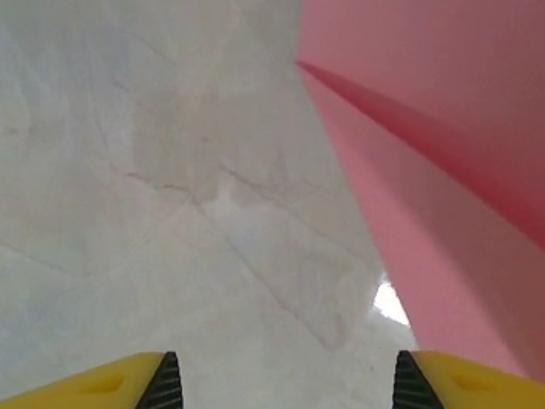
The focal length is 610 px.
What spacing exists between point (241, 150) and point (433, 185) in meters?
0.06

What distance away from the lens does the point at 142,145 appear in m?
0.19

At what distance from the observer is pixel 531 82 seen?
4.55 inches

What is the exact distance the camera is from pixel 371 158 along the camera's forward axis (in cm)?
14.0

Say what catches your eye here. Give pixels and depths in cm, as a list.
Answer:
- paper (531,74): 11.5 cm

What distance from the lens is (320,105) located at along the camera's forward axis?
0.15 m

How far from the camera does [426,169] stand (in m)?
0.13

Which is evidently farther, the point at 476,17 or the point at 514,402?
the point at 476,17

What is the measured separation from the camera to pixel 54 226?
22.7 centimetres

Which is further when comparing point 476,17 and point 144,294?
point 144,294

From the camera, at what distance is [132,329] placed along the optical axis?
209 millimetres

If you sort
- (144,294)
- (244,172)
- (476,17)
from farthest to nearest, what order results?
1. (144,294)
2. (244,172)
3. (476,17)

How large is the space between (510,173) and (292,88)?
5.6cm

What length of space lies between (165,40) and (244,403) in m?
0.11

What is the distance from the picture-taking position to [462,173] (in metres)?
0.13

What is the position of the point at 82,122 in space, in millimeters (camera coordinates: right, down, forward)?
(-65, -28, 206)

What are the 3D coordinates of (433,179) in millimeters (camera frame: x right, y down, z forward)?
(35, -5, 132)

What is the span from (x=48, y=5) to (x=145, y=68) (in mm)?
54
